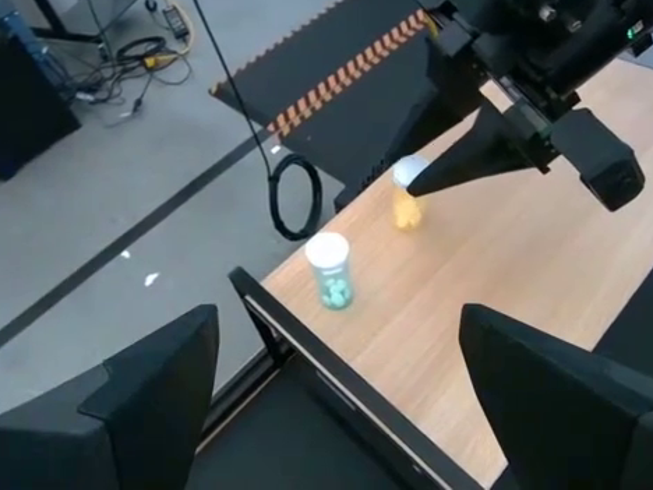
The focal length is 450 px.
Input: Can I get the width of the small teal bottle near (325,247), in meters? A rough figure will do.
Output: It measures about 0.02 m.
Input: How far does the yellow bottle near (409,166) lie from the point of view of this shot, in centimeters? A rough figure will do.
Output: Looks like 29 cm.
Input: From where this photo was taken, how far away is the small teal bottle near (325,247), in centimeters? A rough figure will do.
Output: About 27 cm from the camera.
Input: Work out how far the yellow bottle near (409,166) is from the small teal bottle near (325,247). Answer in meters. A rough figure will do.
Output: 0.08 m
